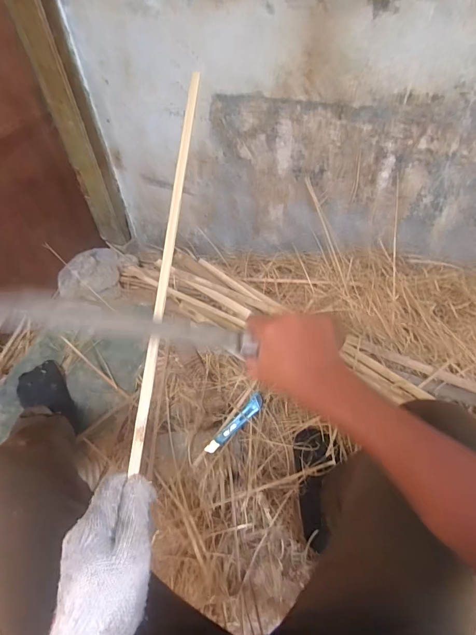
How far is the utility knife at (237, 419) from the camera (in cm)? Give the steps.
Edge pixels: (261, 396), (210, 454)
Actual size parallel to the image plane ~ 17.8 cm
Apparent size = sqrt((261 - 210)**2 + (454 - 396)**2) = 77 px
Focal length ~ 360 px
Depth = focal length * actual size / apparent size = 360 * 17.8 / 77 = 83.2 cm
